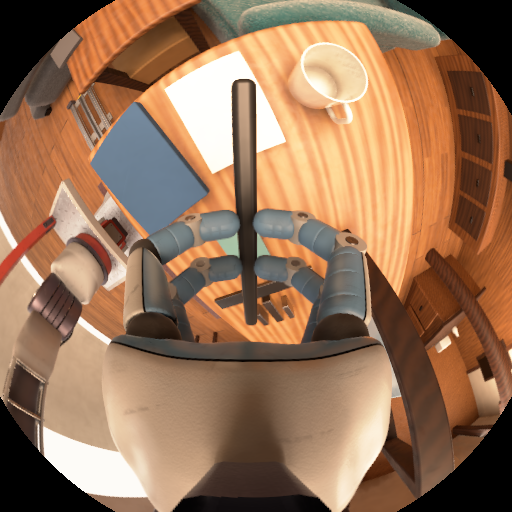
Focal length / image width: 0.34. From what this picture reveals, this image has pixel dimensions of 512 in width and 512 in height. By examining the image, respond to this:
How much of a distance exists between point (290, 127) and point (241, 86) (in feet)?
0.895

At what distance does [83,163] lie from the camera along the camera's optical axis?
761mm

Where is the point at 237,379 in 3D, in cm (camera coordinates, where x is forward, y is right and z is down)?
(2.6, -0.3, 2.2)

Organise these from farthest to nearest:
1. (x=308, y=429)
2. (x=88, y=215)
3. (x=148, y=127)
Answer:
(x=88, y=215), (x=148, y=127), (x=308, y=429)

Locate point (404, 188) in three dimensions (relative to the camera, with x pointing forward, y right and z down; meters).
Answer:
(0.333, 0.404, -0.184)

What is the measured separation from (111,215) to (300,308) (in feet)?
3.764

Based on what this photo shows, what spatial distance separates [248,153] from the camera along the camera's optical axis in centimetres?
8.7

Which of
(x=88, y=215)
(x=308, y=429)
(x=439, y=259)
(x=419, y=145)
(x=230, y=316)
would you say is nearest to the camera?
(x=308, y=429)

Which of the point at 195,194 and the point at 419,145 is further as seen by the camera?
the point at 419,145

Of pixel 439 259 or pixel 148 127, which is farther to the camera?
pixel 439 259

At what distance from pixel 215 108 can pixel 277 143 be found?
5.43 inches

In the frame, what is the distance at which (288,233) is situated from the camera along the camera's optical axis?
0.101 meters

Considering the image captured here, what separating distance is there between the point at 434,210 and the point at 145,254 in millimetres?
2165

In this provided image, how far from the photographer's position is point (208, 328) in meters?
2.084

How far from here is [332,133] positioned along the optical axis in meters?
0.274

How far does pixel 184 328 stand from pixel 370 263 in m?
0.352

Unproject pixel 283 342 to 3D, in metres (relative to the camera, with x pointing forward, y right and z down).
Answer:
(0.807, 0.139, 0.436)

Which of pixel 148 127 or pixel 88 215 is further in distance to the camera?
pixel 88 215

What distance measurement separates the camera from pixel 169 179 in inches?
11.86

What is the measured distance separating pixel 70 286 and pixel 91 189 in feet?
4.157

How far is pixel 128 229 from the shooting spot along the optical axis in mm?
867

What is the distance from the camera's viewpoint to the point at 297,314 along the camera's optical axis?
645 millimetres

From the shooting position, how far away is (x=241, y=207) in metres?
0.107
